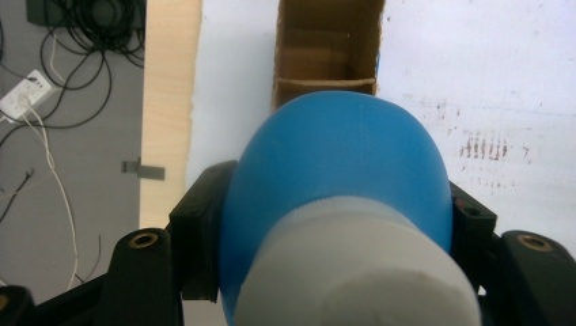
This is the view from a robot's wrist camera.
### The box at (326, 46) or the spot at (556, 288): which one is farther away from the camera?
box at (326, 46)

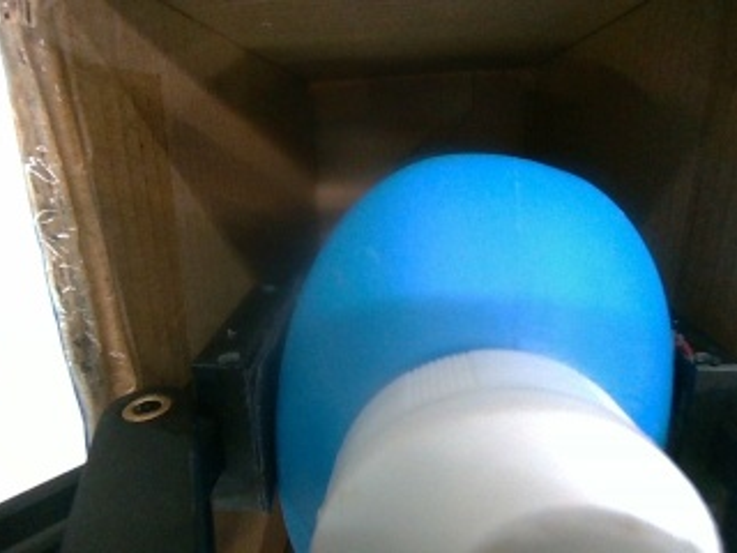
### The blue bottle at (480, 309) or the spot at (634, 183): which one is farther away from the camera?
spot at (634, 183)

